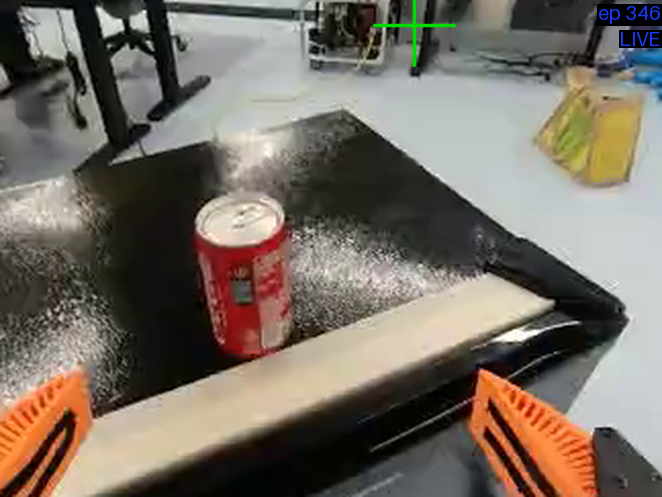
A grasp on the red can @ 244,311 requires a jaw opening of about 6 cm.
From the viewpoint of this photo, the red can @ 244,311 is 31 cm away.
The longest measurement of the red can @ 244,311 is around 12 cm.
